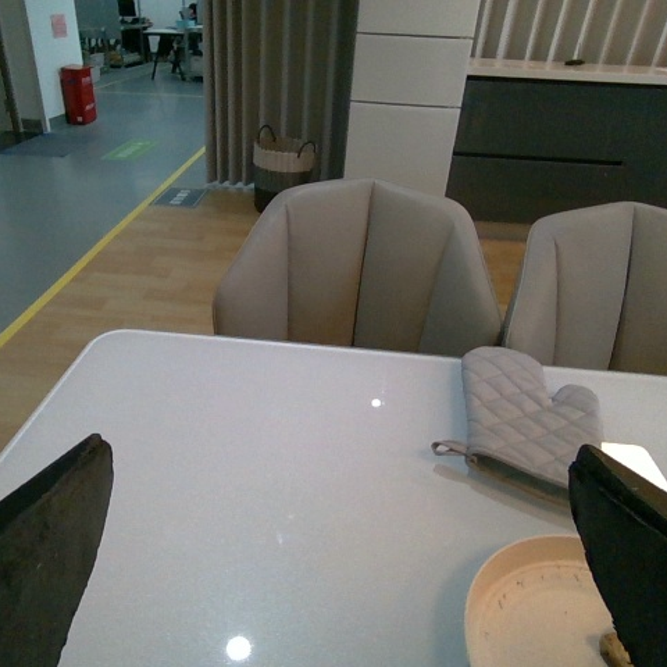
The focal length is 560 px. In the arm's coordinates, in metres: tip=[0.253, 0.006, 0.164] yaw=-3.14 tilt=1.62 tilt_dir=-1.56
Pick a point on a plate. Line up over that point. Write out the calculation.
Plate: at (535, 607)
Going straight down, the gripper lands: below the picture
Offset right in the picture ≈ 0.201 m
Offset up in the picture ≈ 0.216 m
Picture right, in the arm's axes = (cos(yaw), sin(yaw)) = (cos(-3.14), sin(-3.14)) = (-1.000, -0.002)
Picture up, in the arm's axes = (-sin(yaw), cos(yaw)) = (0.002, -1.000)
Move = offset right × picture right + offset up × picture up = 0.201 × (-1.000, -0.002) + 0.216 × (0.002, -1.000) = (-0.201, -0.216) m
Goal = tip + move = (0.253, 0.006) + (-0.201, -0.216) = (0.052, -0.210) m
Length of the move = √((-0.201)² + (-0.216)²) = 0.295 m
Lined up already (within 0.02 m)? 0.295 ≥ 0.02, so no
